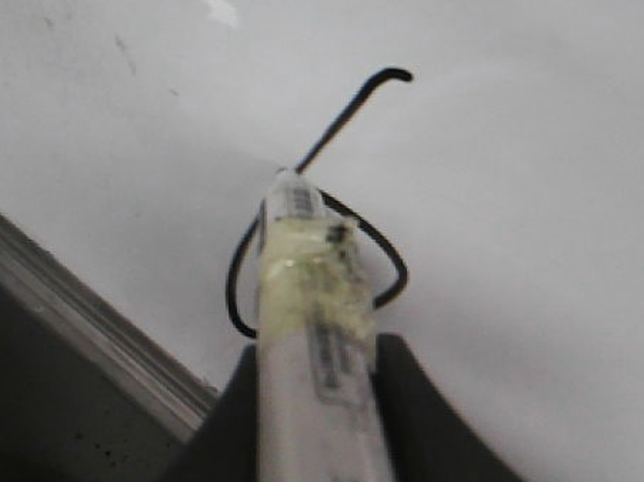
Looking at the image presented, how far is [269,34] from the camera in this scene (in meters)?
0.17

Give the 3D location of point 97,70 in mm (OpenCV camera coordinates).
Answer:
(-62, -48, 194)

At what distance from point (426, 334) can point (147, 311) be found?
0.271ft

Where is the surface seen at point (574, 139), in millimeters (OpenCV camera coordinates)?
(55, -22, 151)

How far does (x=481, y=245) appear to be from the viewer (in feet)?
0.54

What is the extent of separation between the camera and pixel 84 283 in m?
0.21

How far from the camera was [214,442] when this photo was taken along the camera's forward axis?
0.276ft

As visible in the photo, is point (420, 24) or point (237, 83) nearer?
point (420, 24)

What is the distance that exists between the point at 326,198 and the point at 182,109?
4.7cm

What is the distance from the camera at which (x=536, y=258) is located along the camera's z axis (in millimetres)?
159

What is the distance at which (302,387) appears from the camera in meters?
0.09

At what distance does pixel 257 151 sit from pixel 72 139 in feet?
0.20

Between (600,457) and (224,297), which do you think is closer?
(600,457)

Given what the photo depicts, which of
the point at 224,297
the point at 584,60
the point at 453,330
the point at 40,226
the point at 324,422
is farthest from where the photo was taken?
the point at 40,226

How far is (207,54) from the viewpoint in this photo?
0.591ft

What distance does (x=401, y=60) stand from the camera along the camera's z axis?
0.16 m

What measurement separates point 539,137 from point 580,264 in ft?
0.10

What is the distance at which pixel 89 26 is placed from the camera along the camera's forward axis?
0.19 meters

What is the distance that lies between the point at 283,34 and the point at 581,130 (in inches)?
2.91

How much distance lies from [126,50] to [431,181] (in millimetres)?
91

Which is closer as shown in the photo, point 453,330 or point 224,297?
point 453,330

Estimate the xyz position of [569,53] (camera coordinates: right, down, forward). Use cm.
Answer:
(5.3, -4.0, 14.8)

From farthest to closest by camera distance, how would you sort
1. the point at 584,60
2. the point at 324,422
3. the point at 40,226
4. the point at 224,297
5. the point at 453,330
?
the point at 40,226
the point at 224,297
the point at 453,330
the point at 584,60
the point at 324,422
